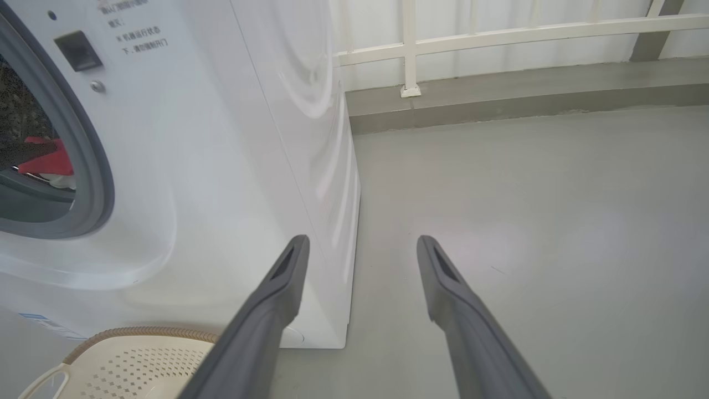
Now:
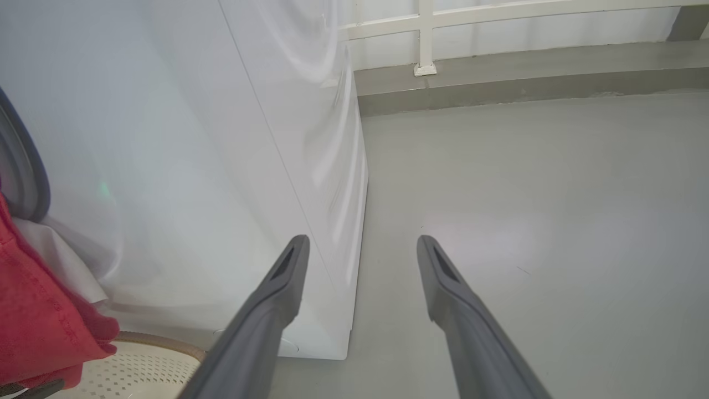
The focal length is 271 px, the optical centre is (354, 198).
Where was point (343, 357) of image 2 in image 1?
[342, 346]
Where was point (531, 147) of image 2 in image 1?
[506, 161]
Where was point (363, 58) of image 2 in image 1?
[354, 81]
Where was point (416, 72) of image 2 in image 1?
[403, 94]
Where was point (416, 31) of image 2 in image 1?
[402, 58]
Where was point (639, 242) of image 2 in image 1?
[596, 242]
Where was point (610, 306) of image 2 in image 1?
[569, 297]
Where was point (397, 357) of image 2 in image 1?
[388, 346]
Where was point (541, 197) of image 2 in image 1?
[513, 205]
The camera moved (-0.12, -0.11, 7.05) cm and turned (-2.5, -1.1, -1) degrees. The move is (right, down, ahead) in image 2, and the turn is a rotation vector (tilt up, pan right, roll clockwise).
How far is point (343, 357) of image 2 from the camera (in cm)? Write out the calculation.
In image 1: (342, 346)
Lens distortion: small
With the camera's turn undone = (342, 346) rotated by (2.5, 1.1, 1) degrees = (345, 331)
Parallax in y = 331 − 357 = -26 px
Pixels from centre = 331 − 198 = 133 px
Depth = (focal length × move down − pixels from centre × move ahead) / parallax = (271 × (-0.11) − 133 × 7.05) / (-26) = (-29.81 − 937.65) / (-26) = -967.46 / (-26) = 37.2 cm
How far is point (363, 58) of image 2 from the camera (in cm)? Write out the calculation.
In image 1: (354, 81)
Lens distortion: small
With the camera's turn undone = (354, 81) rotated by (2.5, 1.1, 1) degrees = (361, 67)
Parallax in y = 67 − 58 = 9 px, too small to triangulate
Estimated depth ≈ 98.4 cm
